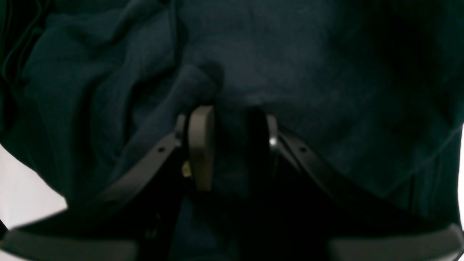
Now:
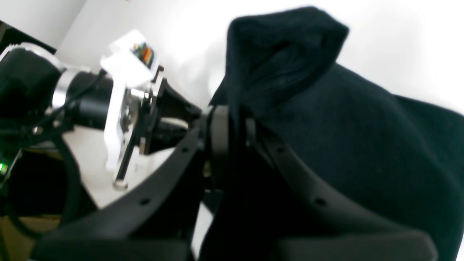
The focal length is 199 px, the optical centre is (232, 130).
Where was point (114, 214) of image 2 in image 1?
on the gripper
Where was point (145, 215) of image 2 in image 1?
on the gripper
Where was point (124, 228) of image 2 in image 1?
on the gripper
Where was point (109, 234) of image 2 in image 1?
on the gripper
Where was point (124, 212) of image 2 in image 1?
on the gripper
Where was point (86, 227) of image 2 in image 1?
on the gripper
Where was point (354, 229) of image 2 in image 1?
on the gripper
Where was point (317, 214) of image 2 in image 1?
on the gripper
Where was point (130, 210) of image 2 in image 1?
on the gripper
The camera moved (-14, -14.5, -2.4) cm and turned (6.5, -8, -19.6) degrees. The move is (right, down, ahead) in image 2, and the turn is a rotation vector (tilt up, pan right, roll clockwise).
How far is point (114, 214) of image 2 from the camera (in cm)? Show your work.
Same point in image 1: it moves with the camera, so can't triangulate
Depth: about 5.2 cm
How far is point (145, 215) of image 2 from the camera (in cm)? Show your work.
Same point in image 1: it moves with the camera, so can't triangulate
Depth: about 5.2 cm
